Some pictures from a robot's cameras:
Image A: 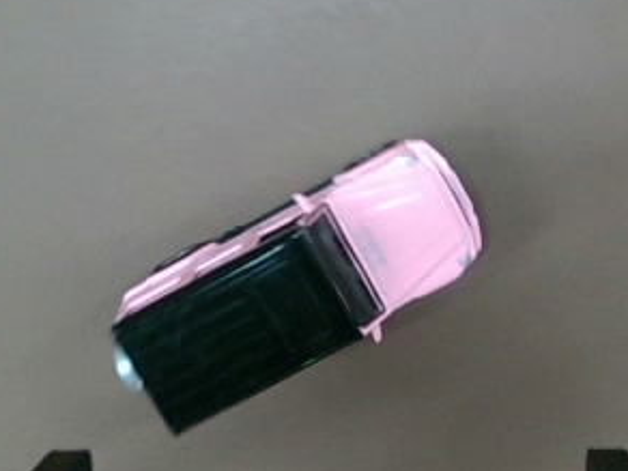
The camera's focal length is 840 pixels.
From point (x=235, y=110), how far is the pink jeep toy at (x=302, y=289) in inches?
3.1
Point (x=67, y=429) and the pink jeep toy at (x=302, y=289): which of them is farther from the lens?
point (x=67, y=429)
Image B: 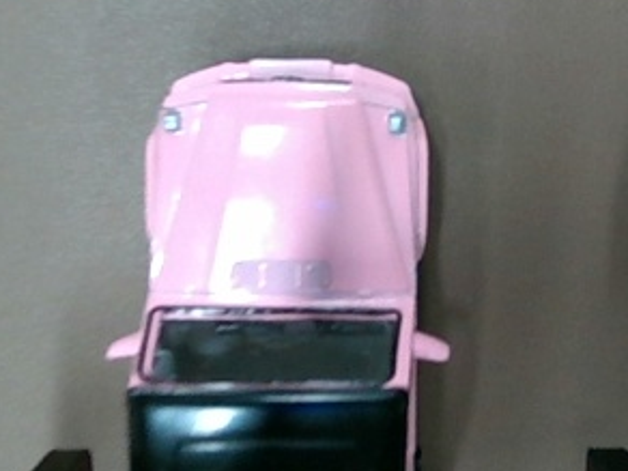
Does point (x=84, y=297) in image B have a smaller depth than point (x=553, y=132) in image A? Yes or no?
Yes.
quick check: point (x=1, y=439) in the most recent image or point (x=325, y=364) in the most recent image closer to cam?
point (x=325, y=364) in the most recent image
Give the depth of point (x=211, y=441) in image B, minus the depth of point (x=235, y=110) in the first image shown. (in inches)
-6.8
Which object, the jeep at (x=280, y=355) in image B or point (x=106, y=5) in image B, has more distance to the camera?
point (x=106, y=5) in image B
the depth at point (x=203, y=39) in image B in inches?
6.8
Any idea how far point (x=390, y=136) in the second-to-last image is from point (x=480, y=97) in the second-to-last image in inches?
1.4
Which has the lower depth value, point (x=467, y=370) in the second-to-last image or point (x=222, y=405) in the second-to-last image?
point (x=222, y=405) in the second-to-last image
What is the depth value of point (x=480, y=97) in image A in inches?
11.8
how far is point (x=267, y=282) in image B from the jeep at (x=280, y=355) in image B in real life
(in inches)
0.5
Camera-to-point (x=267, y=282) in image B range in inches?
5.7
